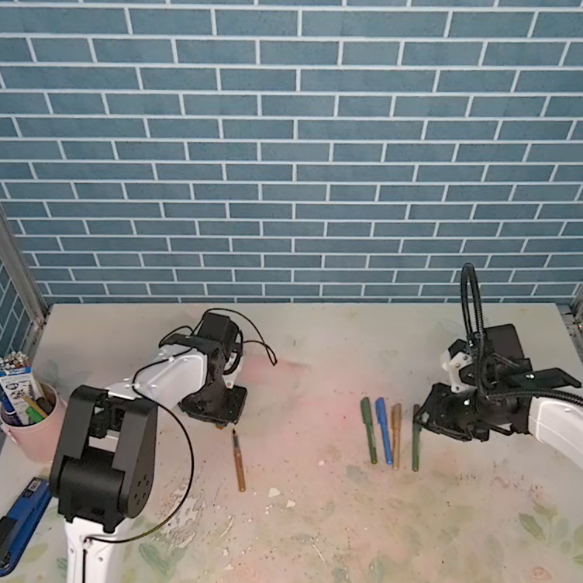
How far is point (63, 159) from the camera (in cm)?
99.8
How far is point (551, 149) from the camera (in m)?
0.990
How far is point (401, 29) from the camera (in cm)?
83.7
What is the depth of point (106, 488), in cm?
58.7
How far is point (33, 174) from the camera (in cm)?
102.7
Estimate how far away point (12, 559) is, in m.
0.882
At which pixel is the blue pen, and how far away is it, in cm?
(380, 407), 106.8 cm
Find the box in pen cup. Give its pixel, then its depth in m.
(15, 373), 0.870 m
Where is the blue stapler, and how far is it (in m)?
(3, 547), 0.856 m
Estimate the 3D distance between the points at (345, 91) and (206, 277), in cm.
47.6
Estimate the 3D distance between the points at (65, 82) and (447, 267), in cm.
78.2
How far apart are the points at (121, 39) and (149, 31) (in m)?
0.048
